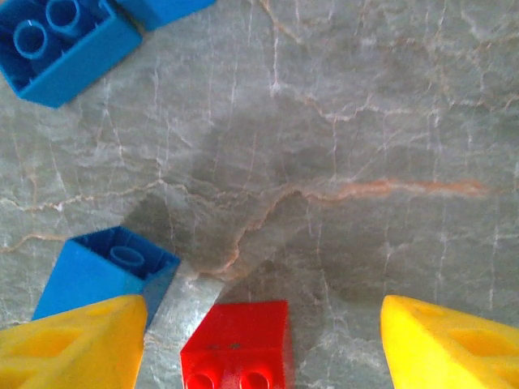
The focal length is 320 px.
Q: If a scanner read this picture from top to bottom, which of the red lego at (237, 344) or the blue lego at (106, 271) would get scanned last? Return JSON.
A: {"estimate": "the red lego"}
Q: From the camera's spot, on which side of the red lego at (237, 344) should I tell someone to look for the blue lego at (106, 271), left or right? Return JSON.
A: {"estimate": "left"}
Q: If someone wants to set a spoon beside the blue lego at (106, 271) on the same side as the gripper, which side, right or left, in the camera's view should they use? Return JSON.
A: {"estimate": "right"}
